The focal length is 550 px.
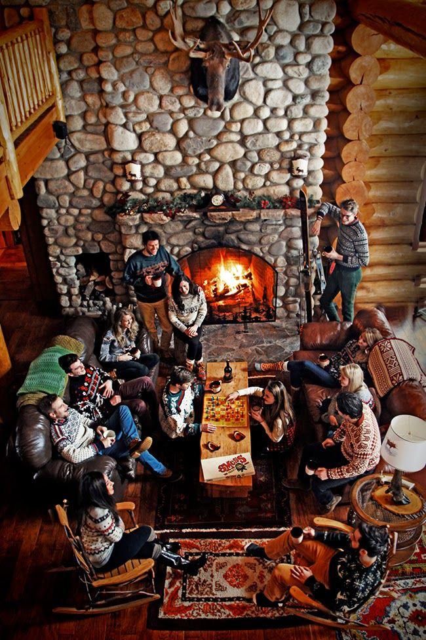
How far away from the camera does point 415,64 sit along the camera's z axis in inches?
241

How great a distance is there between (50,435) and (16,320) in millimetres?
3068

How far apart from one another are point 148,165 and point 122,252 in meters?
1.12

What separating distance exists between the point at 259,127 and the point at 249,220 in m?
1.05

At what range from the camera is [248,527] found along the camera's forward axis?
4707 mm

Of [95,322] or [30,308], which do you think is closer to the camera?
[95,322]

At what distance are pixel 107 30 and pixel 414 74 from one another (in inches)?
133

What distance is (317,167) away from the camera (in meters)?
6.36

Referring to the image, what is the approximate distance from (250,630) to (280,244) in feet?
13.9

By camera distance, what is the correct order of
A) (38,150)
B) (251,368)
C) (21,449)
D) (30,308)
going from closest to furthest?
(21,449), (38,150), (251,368), (30,308)

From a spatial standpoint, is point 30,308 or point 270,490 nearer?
point 270,490

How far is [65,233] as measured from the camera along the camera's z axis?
22.2 feet

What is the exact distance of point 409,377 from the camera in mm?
4953

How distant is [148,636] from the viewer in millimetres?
4004

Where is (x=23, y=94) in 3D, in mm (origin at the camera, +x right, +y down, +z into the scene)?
(-1696, -2010, 4914)

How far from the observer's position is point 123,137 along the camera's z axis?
20.0 ft

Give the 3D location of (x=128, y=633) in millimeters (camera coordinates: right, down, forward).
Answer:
(-622, 2293, 4031)

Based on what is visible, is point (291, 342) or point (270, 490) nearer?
point (270, 490)

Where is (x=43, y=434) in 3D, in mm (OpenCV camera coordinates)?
(-1430, 968, 4641)

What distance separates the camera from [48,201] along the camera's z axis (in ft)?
21.5

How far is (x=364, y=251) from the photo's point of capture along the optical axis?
618cm

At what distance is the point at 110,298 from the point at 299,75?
351cm

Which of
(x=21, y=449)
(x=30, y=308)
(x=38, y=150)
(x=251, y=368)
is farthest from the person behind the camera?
(x=30, y=308)
